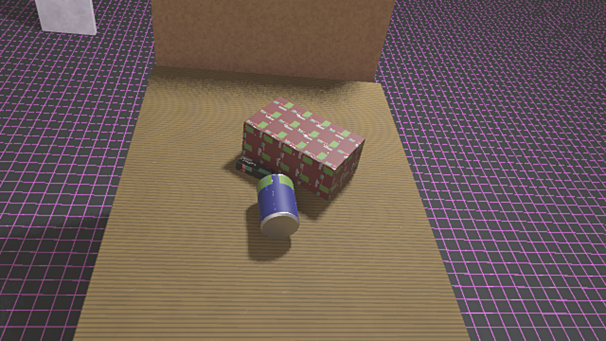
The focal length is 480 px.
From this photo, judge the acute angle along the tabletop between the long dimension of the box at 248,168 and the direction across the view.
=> 25 deg
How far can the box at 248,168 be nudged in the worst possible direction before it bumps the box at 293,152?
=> 1.5 centimeters
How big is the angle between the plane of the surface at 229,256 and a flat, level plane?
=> 0 deg
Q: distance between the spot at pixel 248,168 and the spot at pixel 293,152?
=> 10.7 centimeters
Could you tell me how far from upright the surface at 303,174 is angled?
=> 0 deg
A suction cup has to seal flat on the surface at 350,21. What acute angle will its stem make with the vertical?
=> 90 deg
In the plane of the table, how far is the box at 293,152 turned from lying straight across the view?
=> 33 deg
